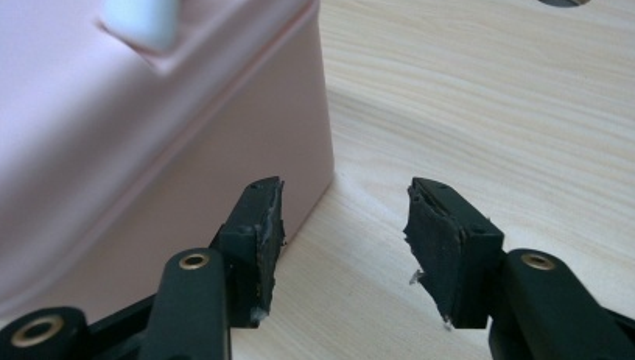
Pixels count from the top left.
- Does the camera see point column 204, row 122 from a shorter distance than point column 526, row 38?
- Yes
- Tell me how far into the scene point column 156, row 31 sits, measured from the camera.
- 90 mm
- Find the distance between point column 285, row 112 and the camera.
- 153 mm
